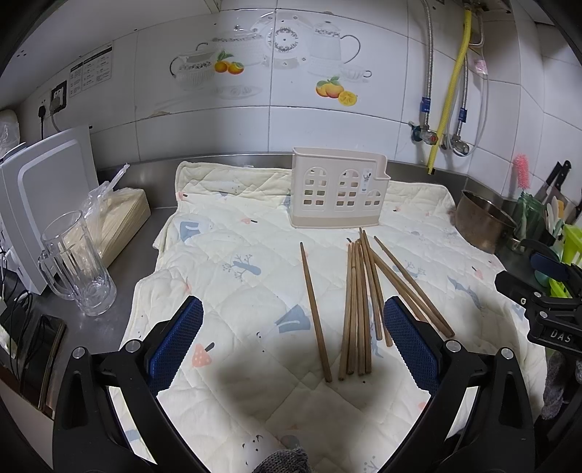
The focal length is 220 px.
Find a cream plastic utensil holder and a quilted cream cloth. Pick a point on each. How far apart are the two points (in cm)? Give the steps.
Cream plastic utensil holder: at (338, 187), depth ≈ 39.1 cm
Quilted cream cloth: at (249, 393), depth ≈ 17.1 cm
Offset across the image ≈ 26.5 cm
Depth offset = 39.1 - 17.1 = 22.0 cm
Distance = sqrt(offset across the image^2 + depth offset^2) = sqrt(26.5^2 + 22.0^2) = 34.4 cm
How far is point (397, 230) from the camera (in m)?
0.444
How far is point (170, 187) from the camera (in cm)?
46.7
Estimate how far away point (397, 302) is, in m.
0.097
